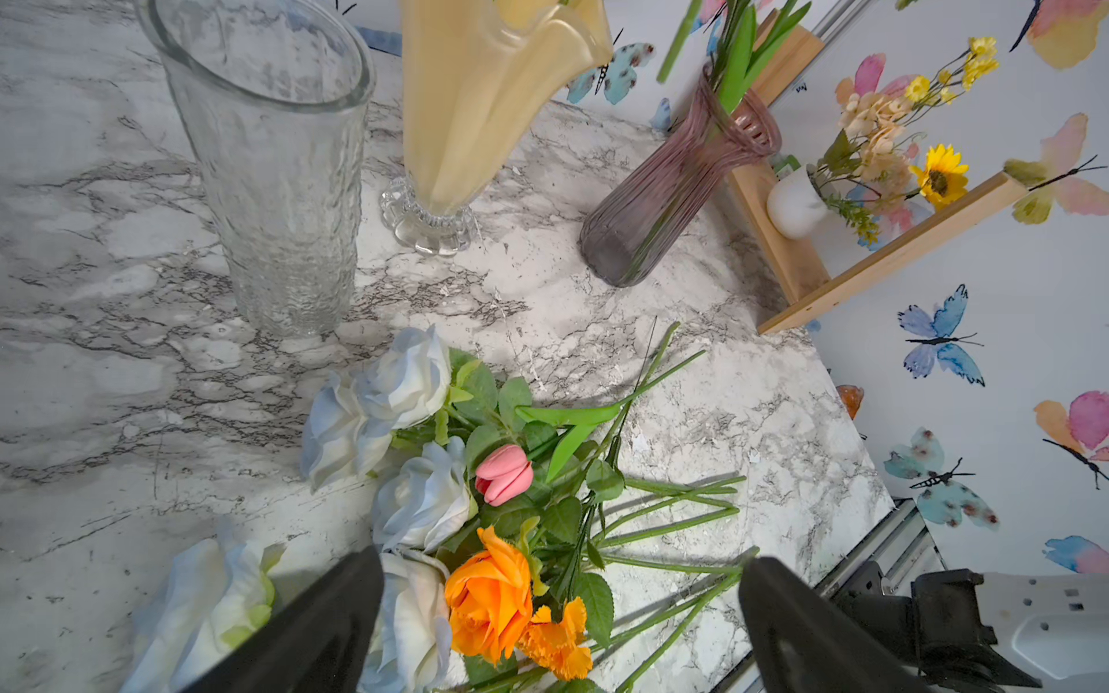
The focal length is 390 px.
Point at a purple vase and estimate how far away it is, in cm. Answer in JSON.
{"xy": [633, 227], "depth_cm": 40.8}
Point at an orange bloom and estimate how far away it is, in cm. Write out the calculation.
Location: (491, 583)
Edges: (450, 575), (529, 620)
Apparent size = sqrt((529 - 450)**2 + (620 - 575)**2) = 91 px
True size ~ 5.3 cm
Depth = focal length * true size / apparent size = 390 * 5.3 / 91 = 22.7 cm
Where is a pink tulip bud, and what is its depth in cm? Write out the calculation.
Location: (506, 474)
Edges: (477, 489), (528, 460)
Apparent size = sqrt((528 - 477)**2 + (489 - 460)**2) = 59 px
True size ~ 3.9 cm
Depth = focal length * true size / apparent size = 390 * 3.9 / 59 = 25.8 cm
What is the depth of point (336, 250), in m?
0.23
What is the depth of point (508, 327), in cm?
39.4
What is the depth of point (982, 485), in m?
0.57
